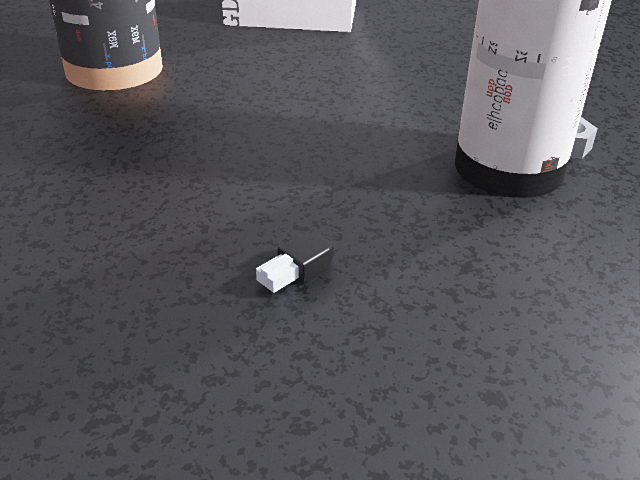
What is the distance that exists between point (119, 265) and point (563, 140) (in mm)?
226

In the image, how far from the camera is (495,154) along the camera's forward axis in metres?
0.371

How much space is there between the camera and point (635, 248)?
350 millimetres

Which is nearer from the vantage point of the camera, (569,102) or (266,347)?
(266,347)

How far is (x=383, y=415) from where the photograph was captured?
0.268 meters

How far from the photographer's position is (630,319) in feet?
1.020

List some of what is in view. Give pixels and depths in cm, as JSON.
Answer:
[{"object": "plug", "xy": [297, 261], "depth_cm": 32.0}]

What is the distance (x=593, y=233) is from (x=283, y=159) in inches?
6.64

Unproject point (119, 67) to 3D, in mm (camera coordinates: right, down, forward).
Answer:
(-128, -110, 465)

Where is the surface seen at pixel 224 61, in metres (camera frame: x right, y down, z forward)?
(-0.067, -0.125, 0.510)

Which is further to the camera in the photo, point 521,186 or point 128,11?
point 128,11

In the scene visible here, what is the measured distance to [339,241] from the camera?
35.0 centimetres

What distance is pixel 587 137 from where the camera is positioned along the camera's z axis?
0.406 meters

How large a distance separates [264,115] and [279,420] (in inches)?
9.17

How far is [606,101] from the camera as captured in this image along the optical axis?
18.55 inches

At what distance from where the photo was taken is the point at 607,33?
0.562 meters

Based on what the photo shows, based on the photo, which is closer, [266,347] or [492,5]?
[266,347]

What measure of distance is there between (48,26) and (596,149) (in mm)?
406
